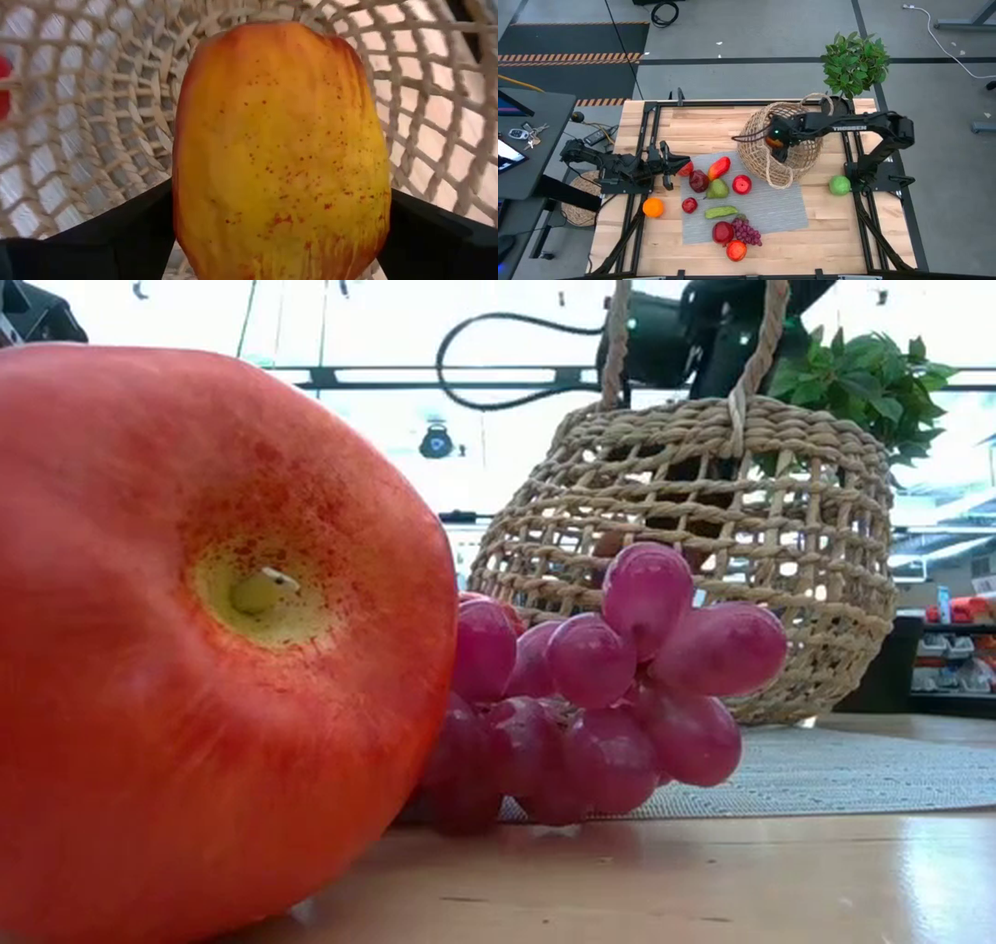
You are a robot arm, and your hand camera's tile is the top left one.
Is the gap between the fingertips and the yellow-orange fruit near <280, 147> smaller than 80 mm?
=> yes
